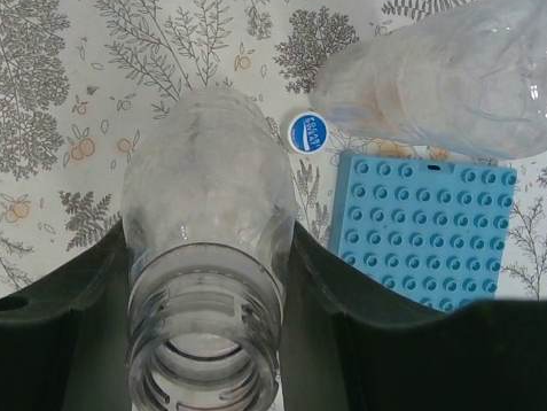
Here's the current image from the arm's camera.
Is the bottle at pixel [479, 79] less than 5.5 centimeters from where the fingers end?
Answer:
No
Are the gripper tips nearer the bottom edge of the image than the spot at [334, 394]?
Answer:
No
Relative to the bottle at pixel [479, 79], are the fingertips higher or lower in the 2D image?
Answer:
Lower
